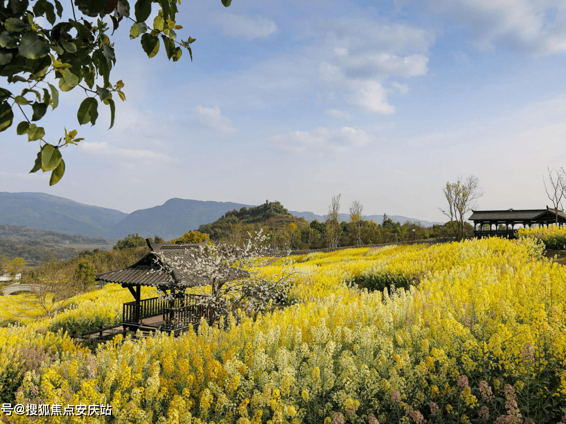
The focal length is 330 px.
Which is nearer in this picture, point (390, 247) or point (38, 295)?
point (38, 295)

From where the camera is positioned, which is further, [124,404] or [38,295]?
[38,295]

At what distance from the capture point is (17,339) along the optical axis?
837 centimetres

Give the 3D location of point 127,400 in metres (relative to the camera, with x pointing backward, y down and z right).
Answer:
(-3.65, 2.10, -1.72)

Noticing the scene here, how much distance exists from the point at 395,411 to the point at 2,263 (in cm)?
6389

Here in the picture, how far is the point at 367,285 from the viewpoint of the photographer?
12.1 meters

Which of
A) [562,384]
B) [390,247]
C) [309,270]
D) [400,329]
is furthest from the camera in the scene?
[390,247]

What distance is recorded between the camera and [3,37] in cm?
117

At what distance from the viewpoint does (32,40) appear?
1172 millimetres

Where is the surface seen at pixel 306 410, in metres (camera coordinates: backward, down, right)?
(-3.24, 1.96, 0.24)

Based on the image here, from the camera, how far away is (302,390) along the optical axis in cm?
328

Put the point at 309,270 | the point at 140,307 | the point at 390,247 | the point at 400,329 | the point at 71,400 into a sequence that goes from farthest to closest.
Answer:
1. the point at 390,247
2. the point at 309,270
3. the point at 140,307
4. the point at 400,329
5. the point at 71,400

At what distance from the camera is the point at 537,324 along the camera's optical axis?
11.0 ft

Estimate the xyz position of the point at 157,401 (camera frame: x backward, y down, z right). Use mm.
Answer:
(-3309, 1909, -1260)

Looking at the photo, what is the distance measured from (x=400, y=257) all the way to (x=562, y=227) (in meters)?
8.07

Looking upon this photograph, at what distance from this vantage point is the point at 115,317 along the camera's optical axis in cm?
1333

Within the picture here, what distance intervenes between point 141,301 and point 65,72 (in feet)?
41.5

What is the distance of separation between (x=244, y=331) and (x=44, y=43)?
4.36 m

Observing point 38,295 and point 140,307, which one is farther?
point 38,295

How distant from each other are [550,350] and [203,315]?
8.45 meters

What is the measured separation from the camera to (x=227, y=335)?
4736 mm

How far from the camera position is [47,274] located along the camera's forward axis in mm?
20329

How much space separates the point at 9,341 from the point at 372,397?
9121mm
